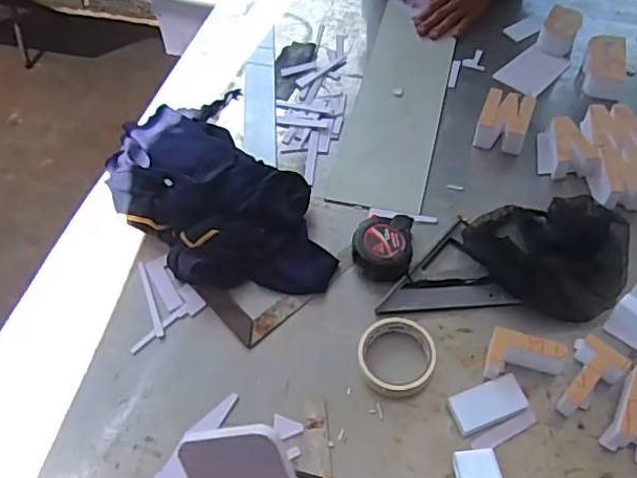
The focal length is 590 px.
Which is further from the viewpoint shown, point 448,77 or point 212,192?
point 448,77

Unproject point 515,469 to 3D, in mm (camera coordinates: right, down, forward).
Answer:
(213, 248, 627)

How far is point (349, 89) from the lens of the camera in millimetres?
997

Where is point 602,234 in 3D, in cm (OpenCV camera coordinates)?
(39.1, -0.6, 79.1)

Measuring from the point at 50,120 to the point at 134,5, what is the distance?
25.26 inches

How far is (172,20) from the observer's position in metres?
2.275

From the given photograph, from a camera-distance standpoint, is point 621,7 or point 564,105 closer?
point 564,105

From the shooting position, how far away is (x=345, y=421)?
2.203 feet

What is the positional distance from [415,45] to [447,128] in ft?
0.683

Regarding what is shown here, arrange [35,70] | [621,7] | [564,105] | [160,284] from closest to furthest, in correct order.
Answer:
[160,284], [564,105], [621,7], [35,70]

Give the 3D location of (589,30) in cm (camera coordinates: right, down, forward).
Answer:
(50.7, -39.0, 107.9)

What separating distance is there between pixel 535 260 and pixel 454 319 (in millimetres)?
130

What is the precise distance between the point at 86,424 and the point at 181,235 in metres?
0.253

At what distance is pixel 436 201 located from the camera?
2.802ft

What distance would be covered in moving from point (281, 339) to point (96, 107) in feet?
5.933

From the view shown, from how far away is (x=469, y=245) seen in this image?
768mm

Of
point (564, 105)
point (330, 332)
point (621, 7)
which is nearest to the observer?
point (330, 332)

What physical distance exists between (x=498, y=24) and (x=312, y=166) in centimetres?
47.5

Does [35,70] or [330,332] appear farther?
[35,70]

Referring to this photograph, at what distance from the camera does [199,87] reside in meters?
1.018

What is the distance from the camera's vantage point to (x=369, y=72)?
101.5 centimetres

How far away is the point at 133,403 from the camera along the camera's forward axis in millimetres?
713

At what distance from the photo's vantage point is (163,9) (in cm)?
226.2
